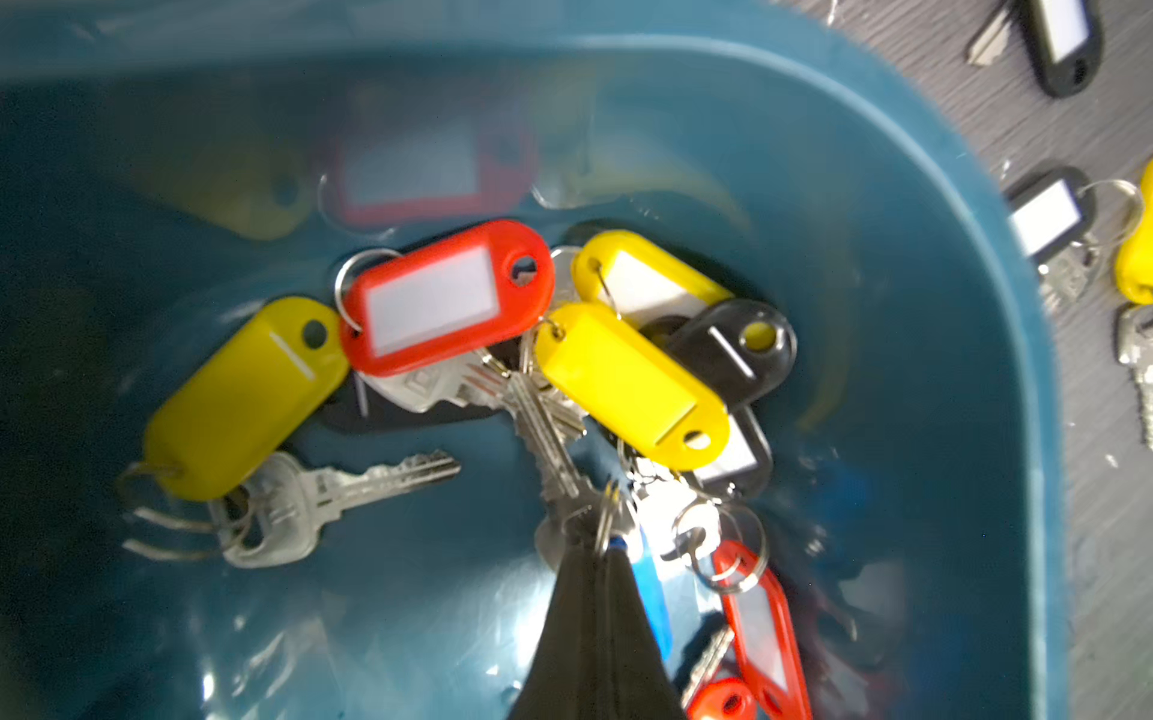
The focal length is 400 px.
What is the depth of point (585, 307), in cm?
8.2
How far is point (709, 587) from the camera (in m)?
0.11
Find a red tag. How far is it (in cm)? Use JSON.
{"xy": [446, 301], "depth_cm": 7.9}
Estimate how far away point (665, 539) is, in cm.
10.8
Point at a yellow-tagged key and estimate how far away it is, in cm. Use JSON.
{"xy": [598, 358], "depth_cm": 8.3}
